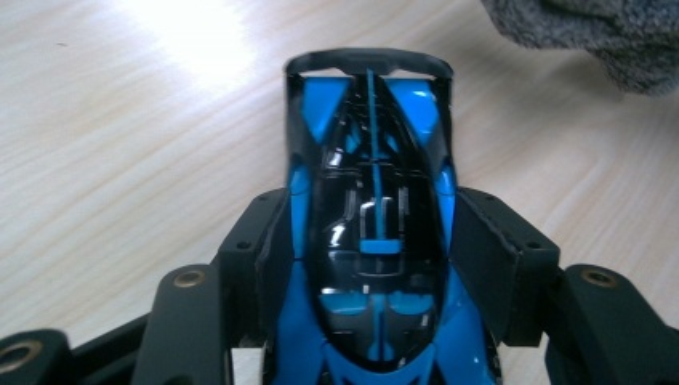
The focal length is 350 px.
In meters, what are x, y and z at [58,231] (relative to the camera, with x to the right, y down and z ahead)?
(-0.111, 0.015, 0.136)

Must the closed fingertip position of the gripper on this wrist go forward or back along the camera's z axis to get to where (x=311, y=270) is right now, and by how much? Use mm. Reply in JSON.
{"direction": "back", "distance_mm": 24}

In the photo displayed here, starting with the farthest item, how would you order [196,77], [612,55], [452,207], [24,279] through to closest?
[196,77]
[612,55]
[24,279]
[452,207]

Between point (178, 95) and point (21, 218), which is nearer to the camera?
point (21, 218)

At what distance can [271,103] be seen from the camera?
0.173m

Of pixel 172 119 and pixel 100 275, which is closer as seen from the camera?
pixel 100 275

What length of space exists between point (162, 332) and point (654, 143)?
0.725 ft

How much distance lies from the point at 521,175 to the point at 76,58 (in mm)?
234

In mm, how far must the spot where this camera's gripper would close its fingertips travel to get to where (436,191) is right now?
23

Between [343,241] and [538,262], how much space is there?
44mm

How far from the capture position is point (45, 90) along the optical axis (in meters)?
0.172

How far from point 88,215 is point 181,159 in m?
0.042

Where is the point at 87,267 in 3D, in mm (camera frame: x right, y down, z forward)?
(-95, 28, 129)

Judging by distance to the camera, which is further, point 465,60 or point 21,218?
point 465,60

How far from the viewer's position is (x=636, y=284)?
0.442 feet

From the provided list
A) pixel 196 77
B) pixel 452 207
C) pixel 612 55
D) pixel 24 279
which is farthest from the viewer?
pixel 196 77

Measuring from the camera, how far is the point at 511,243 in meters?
0.070

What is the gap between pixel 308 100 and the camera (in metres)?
0.121

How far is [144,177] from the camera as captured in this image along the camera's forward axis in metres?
0.149

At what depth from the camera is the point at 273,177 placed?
15.2 cm

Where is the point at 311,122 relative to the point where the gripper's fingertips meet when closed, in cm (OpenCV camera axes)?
(-1.9, -3.1, 0.2)

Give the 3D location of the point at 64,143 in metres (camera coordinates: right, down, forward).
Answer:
(-0.125, -0.022, 0.157)

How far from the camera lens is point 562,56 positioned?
199 mm

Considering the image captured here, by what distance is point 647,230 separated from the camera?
5.77 inches

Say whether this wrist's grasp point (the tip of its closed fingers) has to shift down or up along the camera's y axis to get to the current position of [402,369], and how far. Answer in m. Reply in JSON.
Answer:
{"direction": "down", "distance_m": 0.041}

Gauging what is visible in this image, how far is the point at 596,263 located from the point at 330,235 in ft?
0.382

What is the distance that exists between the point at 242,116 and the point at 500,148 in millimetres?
124
